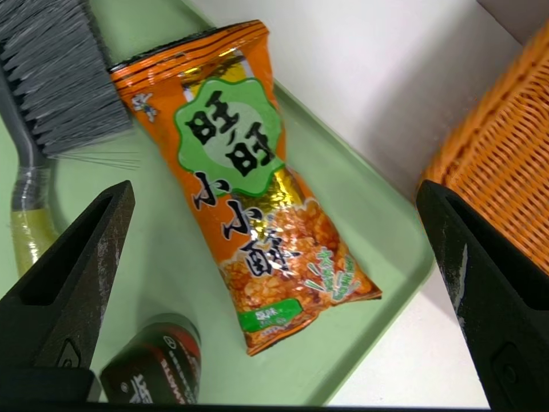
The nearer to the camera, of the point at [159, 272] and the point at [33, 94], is the point at [33, 94].
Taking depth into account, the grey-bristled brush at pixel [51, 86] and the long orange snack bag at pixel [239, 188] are 131 millimetres apart.
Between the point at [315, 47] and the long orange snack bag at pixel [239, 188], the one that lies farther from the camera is the point at [315, 47].
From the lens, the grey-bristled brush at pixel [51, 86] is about 215 millimetres away.
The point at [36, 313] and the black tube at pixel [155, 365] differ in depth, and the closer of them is the point at [36, 313].
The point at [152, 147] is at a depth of 263 millimetres.
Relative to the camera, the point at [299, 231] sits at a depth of 231 millimetres.
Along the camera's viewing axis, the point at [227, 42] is 237 millimetres out.
